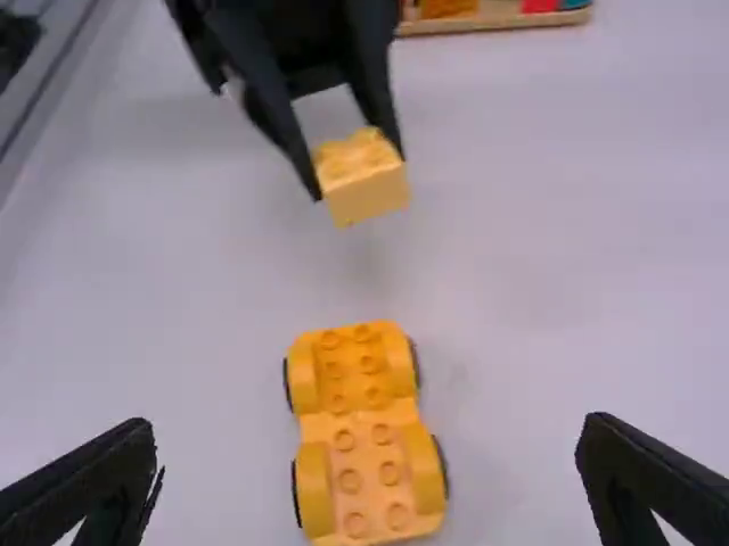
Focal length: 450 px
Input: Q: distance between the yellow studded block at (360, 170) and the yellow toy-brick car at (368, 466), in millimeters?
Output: Best guess: 116mm.
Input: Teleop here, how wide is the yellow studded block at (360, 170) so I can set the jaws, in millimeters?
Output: The yellow studded block at (360, 170): about 31mm.
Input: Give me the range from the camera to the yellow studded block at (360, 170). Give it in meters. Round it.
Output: Depth: 0.17m.
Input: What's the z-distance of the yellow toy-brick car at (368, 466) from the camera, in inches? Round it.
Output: The depth is 7in.
